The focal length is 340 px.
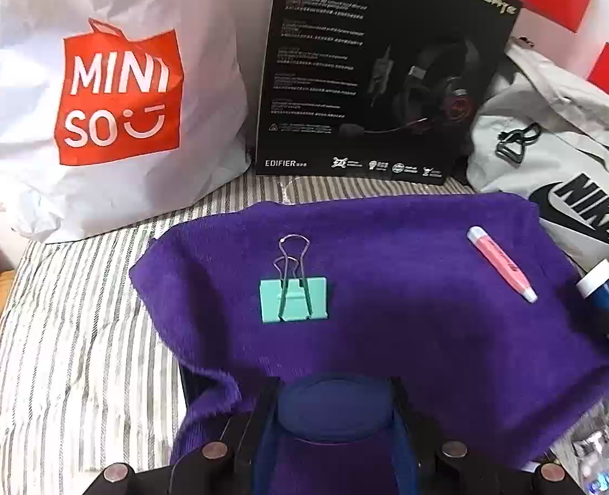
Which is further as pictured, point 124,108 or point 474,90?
point 474,90

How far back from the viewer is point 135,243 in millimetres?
251

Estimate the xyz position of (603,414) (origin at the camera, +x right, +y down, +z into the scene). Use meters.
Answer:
(0.256, 0.131, 0.173)

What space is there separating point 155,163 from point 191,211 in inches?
2.97

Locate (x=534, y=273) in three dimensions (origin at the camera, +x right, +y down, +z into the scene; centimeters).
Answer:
(22.2, 1.7, 26.9)

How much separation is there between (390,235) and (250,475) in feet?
0.760

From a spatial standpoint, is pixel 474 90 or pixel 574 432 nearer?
pixel 574 432

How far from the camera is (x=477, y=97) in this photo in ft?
0.905

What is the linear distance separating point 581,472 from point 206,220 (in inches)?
13.26

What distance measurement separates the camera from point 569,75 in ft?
0.760

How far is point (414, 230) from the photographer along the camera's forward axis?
0.907ft

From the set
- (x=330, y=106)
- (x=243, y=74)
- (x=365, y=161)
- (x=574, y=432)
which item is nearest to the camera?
(x=574, y=432)

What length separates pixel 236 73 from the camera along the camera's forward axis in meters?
0.228

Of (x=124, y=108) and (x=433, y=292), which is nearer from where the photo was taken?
(x=124, y=108)

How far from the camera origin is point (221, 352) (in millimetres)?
182

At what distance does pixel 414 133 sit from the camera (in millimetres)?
306

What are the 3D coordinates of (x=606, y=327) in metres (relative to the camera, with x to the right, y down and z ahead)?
(0.221, 0.048, 0.166)

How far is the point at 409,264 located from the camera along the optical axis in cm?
25.8

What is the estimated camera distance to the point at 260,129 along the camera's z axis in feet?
0.937

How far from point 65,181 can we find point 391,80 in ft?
0.881

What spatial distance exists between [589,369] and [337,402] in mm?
260

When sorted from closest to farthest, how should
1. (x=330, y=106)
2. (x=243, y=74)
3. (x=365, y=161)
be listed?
(x=243, y=74) < (x=330, y=106) < (x=365, y=161)

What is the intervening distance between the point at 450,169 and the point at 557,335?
210 millimetres
